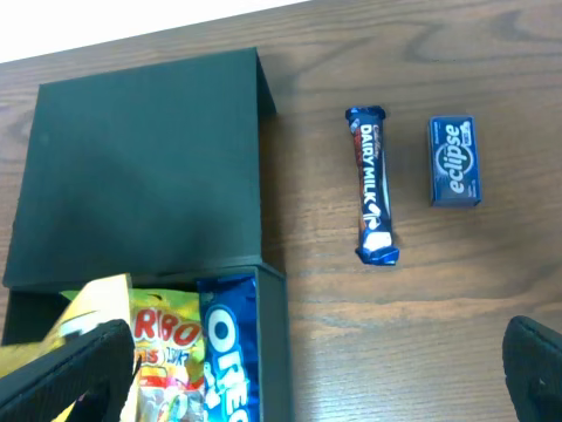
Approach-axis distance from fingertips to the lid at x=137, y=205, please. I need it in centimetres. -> Around 18.8 centimetres forward.
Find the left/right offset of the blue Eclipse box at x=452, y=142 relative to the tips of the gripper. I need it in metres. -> Close to 0.118 metres to the right.
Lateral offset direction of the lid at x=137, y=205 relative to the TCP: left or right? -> Left, no doubt.
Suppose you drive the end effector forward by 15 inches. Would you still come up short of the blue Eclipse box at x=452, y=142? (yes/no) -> no
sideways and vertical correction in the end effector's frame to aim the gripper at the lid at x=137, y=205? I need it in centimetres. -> Move 13.4 centimetres to the left and 4.5 centimetres down.
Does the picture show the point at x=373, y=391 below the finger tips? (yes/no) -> Yes.
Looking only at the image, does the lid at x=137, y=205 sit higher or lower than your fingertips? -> In the image, the lid at x=137, y=205 appears higher than the fingertips.
